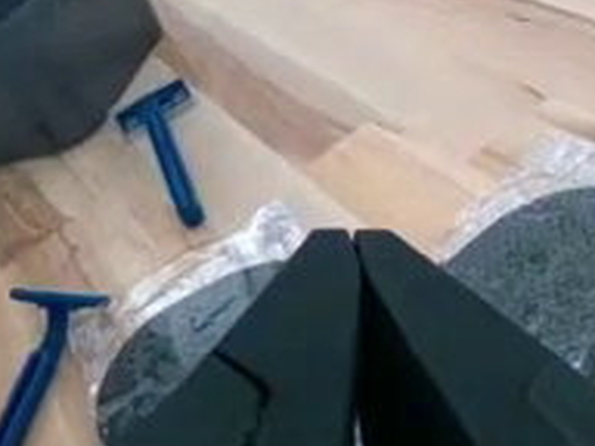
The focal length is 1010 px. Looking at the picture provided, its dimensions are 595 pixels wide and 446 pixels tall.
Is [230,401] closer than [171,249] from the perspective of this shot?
Yes

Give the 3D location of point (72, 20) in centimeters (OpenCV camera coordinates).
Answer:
(-12.1, -10.9, 52.5)

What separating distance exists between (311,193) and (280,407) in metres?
0.344

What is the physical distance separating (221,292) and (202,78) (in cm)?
18.1

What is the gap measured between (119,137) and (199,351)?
7.93 inches

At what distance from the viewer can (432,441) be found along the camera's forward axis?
0.247 feet

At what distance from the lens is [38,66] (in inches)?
20.06

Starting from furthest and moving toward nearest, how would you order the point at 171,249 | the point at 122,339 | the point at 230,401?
the point at 171,249 → the point at 122,339 → the point at 230,401

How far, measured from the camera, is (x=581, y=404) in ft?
0.225

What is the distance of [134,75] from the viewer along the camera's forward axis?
56.6cm

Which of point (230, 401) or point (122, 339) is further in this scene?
point (122, 339)

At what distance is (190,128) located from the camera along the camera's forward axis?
19.48 inches

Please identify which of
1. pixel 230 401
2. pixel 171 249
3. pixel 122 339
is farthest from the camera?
pixel 171 249

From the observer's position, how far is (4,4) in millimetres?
653

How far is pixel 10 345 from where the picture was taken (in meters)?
0.421

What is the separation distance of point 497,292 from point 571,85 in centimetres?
11.8

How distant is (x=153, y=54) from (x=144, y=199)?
0.475ft

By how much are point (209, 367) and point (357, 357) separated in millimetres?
13

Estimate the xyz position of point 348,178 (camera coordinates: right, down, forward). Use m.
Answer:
(0.020, -0.019, 0.407)

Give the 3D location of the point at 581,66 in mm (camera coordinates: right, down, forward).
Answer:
(112, -63, 398)

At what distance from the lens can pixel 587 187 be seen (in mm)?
341

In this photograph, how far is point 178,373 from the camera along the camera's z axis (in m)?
0.347
